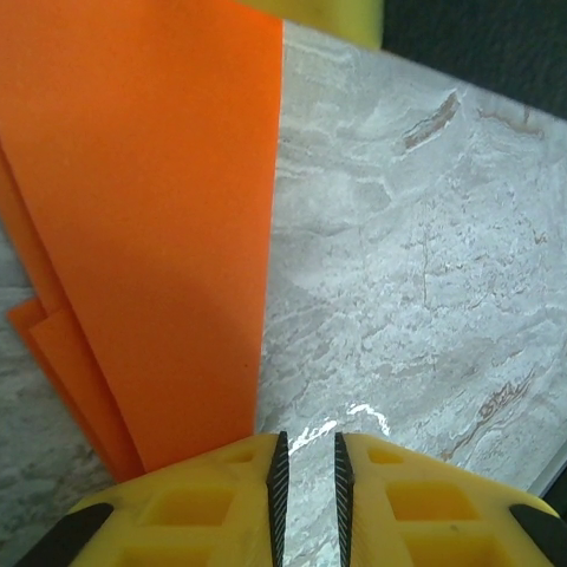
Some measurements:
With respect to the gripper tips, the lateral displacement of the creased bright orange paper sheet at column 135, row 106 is 2.5 cm left.
